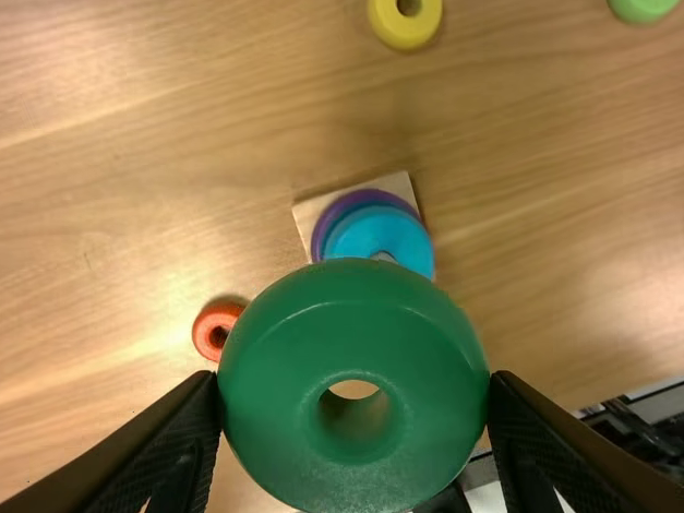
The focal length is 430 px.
Q: Between pixel [215, 194] and pixel [670, 318], which is at greater depth?
A: pixel [670, 318]
Q: the camera and pixel [110, 320] less than 13cm apart? True or false?
A: false
Q: How far away from the viewer does pixel [272, 298] sit?
A: roughly 8.4cm
Q: Looking at this photo, is pixel [432, 315] or pixel [603, 95] farther from where the picture was taken?
A: pixel [603, 95]
Q: What is the depth value of pixel [184, 72]?
A: roughly 28.2cm
Q: How much distance lies between pixel [184, 72] and pixel [603, 95], point to point?
A: roughly 30.4cm
